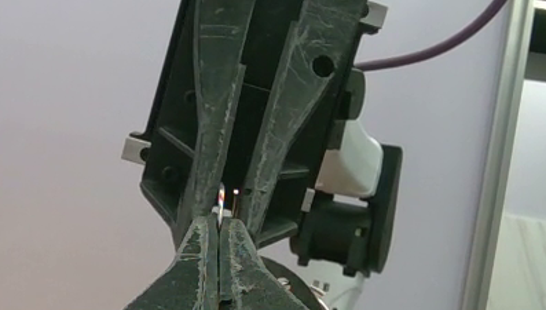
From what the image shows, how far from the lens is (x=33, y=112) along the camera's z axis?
2.839 ft

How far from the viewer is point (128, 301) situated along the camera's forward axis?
867mm

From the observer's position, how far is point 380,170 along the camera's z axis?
0.58 meters

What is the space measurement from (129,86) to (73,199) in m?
0.19

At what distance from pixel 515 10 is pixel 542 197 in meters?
3.38

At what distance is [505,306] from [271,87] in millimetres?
4113

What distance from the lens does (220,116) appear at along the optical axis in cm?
19.9

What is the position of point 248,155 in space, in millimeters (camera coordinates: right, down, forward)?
(-10, 0, 223)

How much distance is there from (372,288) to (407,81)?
0.30m

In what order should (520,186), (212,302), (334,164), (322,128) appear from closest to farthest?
(212,302) < (322,128) < (334,164) < (520,186)

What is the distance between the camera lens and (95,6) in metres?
0.86

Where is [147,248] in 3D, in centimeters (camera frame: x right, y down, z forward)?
(-18.6, 13.8, 86.7)

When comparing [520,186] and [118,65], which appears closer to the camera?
[118,65]

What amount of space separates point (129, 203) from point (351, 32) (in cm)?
70.4

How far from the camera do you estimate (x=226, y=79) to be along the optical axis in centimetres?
20.3

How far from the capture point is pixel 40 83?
865 millimetres

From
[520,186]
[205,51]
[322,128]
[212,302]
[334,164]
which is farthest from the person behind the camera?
[520,186]

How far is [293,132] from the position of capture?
198 mm

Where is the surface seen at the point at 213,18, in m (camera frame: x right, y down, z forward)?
(-0.021, -0.048, 0.209)

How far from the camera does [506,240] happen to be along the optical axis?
3.93 metres

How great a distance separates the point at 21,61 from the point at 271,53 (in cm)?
75.3

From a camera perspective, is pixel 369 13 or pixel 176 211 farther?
pixel 369 13

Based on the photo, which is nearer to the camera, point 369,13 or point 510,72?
point 369,13
